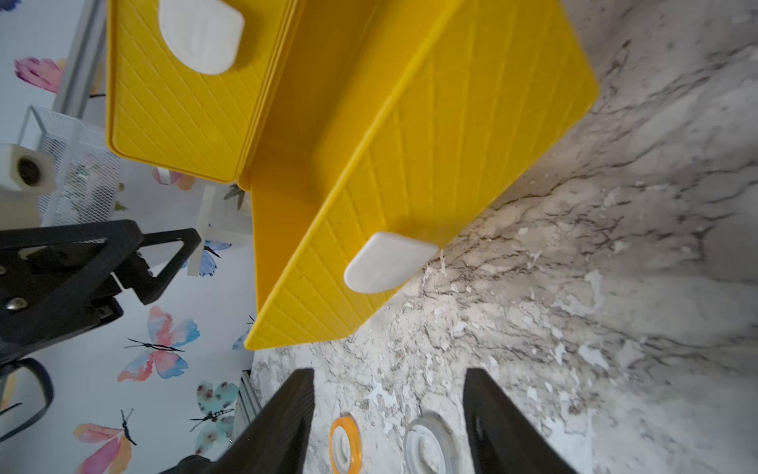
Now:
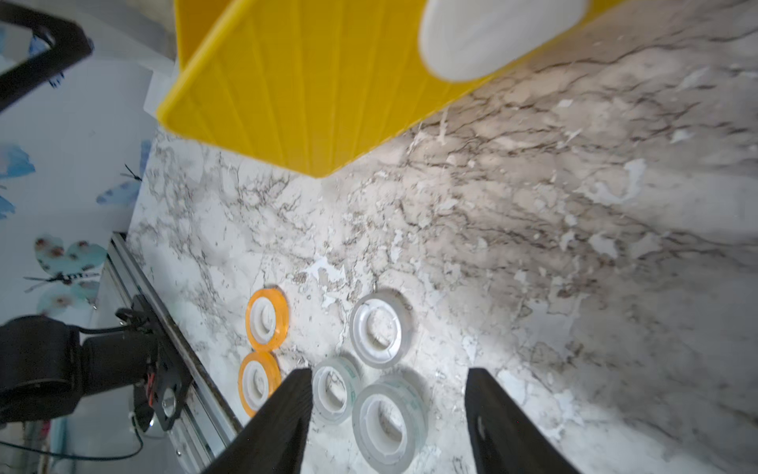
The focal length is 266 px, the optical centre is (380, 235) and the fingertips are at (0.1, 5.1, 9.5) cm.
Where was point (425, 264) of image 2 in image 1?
[453, 385]
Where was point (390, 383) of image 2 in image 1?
out of view
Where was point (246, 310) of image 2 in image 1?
[329, 439]
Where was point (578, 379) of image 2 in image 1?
out of view
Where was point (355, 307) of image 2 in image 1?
[406, 434]
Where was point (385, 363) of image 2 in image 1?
out of view
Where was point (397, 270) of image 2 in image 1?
[433, 393]
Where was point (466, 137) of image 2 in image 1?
[460, 267]
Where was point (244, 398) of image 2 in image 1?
out of view
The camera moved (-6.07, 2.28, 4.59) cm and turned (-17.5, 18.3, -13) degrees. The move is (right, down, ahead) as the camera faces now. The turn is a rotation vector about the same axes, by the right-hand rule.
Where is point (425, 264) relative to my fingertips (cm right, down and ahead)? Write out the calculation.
Same point in image 1: (453, 385)
Lens distortion: small
Corrected for the turn = (453, 385) rotated by (17.5, -18.3, 13) degrees = (341, 291)
Shift in x = 341 - 425 = -84 px
Pixels from centre = 341 - 380 = -39 px
Depth = (focal length · move right - pixels from centre · move ahead) / shift = (266 · (-6.07) - (-39) · 4.59) / (-84) = (-1614.62 - (-179.01)) / (-84) = -1435.61 / (-84) = 17.1 cm
Right of the camera ≈ 2.9 cm
Down from the camera ≈ 1.7 cm
Offset = (right, down, depth) - fingertips = (2.9, 1.7, 17.1) - (0.1, 5.1, 9.5) = (2.8, -3.4, 7.6) cm
Is that point where the fingertips would close? no
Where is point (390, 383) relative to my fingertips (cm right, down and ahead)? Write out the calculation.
Same point in image 1: out of view, so can't triangulate
Depth ≈ 16.9 cm
Right of the camera ≈ 0.6 cm
Down from the camera ≈ 8.8 cm
Offset = (right, down, depth) - fingertips = (0.6, 8.8, 16.9) - (0.1, 5.1, 9.5) = (0.5, 3.7, 7.4) cm
Is that point where the fingertips would close? no
